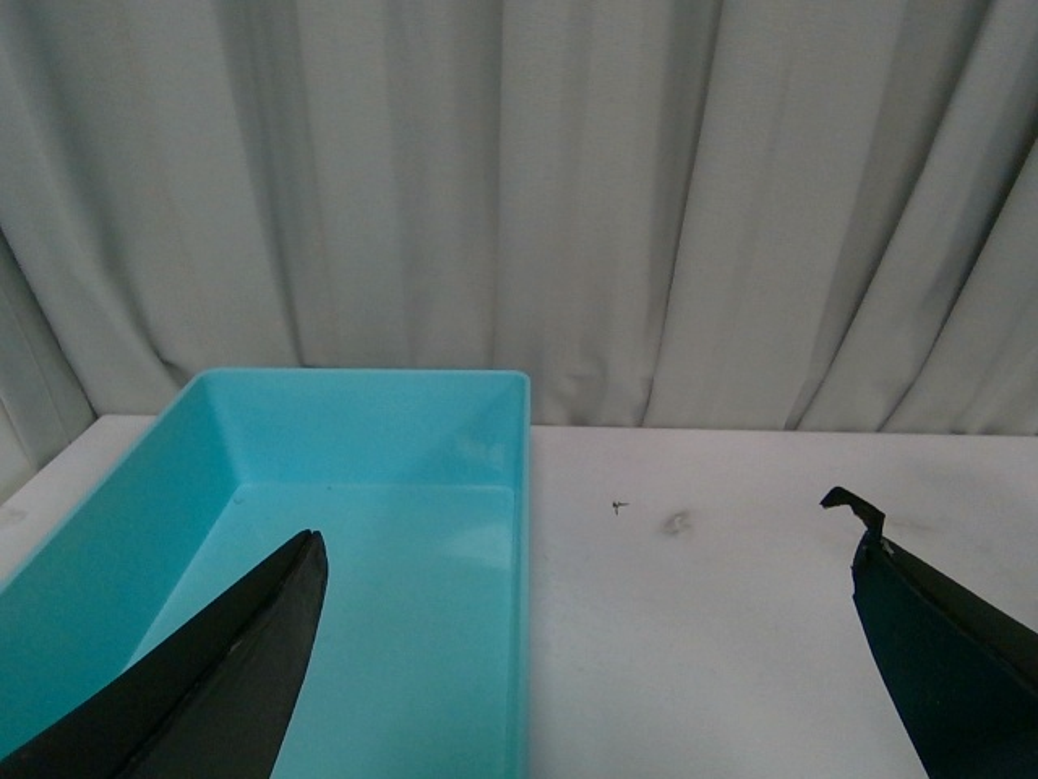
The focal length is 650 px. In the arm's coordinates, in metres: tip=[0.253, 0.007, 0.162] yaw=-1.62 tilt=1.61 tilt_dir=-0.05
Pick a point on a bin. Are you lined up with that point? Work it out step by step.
Bin: at (364, 550)
Going straight down, the gripper lands: below the picture
Gap right in the picture: about -0.112 m
Gap up in the picture: about 0.277 m
Picture right, in the arm's axes = (cos(yaw), sin(yaw)) = (cos(-1.62), sin(-1.62)) = (-0.049, -0.999)
Picture up, in the arm's axes = (-sin(yaw), cos(yaw)) = (0.999, -0.049)
Move = gap right * picture right + gap up * picture up = -0.112 * (-0.049, -0.999) + 0.277 * (0.999, -0.049) = (0.282, 0.098) m
Target = tip + move = (0.253, 0.007) + (0.282, 0.098) = (0.535, 0.105) m
Length of the move = sqrt(0.282^2 + 0.098^2) = 0.299 m
Lined up (within 0.02 m)? 0.299 >= 0.02, so no
